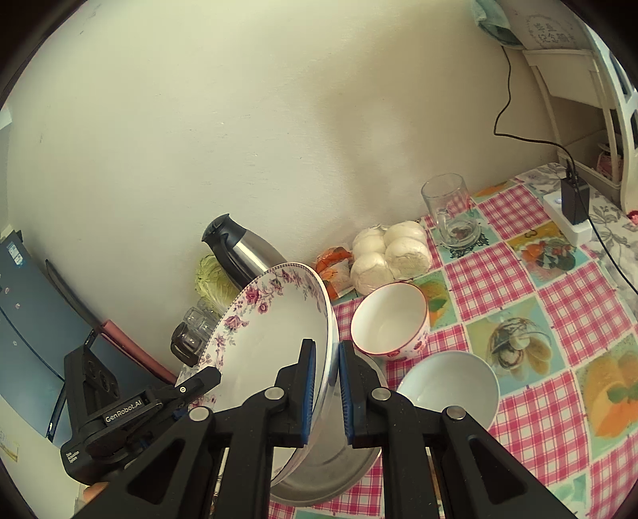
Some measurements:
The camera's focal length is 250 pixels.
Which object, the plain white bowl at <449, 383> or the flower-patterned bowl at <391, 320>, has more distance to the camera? The flower-patterned bowl.
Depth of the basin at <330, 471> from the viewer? 22.4 cm.
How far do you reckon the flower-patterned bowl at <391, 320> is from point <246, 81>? 56.9 cm.
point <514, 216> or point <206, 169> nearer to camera Point <514, 216>.
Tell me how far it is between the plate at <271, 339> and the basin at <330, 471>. 18.0 cm.
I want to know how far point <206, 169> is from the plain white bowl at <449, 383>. 67.0 cm.
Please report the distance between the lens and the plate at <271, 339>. 20.9 cm.
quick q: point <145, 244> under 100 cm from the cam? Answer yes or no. Yes.
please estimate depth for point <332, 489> 19.2 cm.
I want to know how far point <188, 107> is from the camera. 41.7 cm.
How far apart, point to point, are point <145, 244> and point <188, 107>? 52.4 cm.
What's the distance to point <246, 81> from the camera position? 38.3 cm.
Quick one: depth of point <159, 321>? 103.3 cm.
